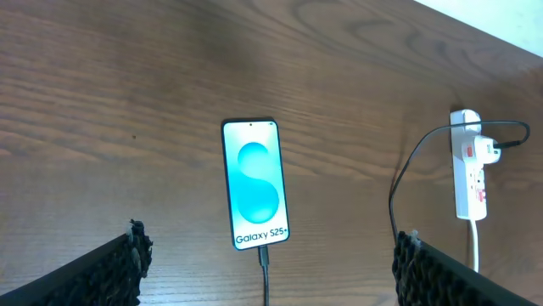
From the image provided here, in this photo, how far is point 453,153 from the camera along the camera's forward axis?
519 millimetres

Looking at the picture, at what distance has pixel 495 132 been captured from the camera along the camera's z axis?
1.942 ft

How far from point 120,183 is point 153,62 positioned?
14.2 cm

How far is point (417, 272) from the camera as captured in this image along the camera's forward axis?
0.284 feet

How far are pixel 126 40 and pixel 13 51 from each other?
10.2 cm

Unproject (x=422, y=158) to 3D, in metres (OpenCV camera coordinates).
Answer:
(0.263, 0.009, 0.487)

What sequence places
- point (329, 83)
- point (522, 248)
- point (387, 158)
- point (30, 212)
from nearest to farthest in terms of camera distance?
point (30, 212), point (329, 83), point (387, 158), point (522, 248)

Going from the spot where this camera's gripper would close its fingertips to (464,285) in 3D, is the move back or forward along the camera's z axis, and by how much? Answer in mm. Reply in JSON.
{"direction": "back", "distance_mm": 29}

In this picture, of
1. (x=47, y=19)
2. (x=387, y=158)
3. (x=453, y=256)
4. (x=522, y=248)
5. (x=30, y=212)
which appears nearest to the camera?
(x=30, y=212)

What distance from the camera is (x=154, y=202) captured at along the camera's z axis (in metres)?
0.305

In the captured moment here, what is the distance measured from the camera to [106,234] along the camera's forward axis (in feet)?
0.930

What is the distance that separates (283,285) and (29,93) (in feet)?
1.161

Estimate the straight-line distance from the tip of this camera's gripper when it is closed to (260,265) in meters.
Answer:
0.273

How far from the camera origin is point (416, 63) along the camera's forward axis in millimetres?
509

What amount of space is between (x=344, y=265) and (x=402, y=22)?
1.443 feet

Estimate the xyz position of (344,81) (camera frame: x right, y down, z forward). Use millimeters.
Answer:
(111, -114, 434)

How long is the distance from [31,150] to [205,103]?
17.9 cm

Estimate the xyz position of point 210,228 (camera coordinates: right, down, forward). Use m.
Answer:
(-0.075, 0.089, 0.327)

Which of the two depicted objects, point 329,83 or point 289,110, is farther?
point 329,83

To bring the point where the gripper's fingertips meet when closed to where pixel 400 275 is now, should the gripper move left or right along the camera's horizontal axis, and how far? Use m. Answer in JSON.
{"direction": "right", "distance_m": 0.047}

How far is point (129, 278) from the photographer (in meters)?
0.092

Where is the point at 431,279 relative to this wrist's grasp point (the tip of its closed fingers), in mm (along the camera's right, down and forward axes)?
(47, 3, -15)

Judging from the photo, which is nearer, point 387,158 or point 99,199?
point 99,199

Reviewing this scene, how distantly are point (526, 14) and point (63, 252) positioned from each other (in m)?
0.867

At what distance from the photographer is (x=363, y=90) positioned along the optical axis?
448 mm

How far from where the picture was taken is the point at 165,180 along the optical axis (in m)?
0.312

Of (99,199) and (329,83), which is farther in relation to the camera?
(329,83)
